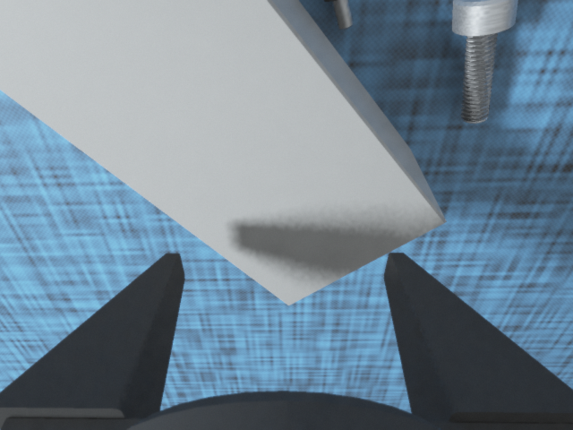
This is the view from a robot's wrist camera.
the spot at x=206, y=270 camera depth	0.228 meters
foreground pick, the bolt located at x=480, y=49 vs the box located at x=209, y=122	The box
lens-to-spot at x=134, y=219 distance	0.203 meters
